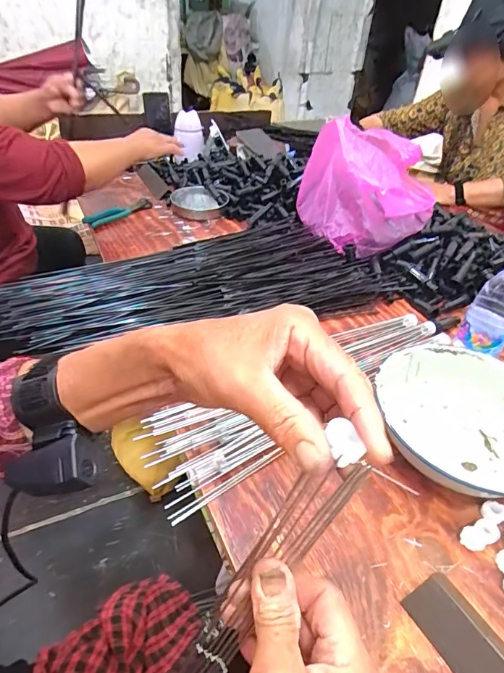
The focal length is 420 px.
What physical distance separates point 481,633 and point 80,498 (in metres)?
1.08

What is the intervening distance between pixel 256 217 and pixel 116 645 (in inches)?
29.82

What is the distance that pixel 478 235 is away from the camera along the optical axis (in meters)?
0.81

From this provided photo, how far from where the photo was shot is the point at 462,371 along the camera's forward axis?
0.56 m

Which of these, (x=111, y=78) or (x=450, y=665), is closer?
(x=450, y=665)

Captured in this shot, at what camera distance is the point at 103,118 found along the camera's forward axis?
1.13m

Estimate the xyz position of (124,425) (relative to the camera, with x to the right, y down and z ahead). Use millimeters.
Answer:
(-378, 262, 1246)

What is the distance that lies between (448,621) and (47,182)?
0.81 metres

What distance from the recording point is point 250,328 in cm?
23.9

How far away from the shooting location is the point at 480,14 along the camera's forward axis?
994mm

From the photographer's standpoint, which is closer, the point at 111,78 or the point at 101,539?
the point at 101,539

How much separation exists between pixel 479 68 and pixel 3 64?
1.91 m

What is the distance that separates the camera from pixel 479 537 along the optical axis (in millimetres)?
417

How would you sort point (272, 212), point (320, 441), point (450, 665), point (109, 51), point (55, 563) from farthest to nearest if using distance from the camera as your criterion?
point (109, 51), point (55, 563), point (272, 212), point (450, 665), point (320, 441)

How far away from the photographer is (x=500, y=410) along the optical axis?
53.2 centimetres

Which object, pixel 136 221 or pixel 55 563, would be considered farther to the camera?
pixel 55 563

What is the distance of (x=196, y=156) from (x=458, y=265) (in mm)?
716

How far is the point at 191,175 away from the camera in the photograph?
1022mm

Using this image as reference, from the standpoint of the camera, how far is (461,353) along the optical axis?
1.823 ft

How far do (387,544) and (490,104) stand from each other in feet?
3.89

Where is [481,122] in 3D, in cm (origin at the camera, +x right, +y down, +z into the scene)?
(62.8, -58.4, 115.0)

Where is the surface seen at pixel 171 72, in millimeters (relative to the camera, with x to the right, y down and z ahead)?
(-422, -1377, 2203)

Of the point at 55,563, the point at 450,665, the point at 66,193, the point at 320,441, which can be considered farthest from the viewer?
the point at 55,563
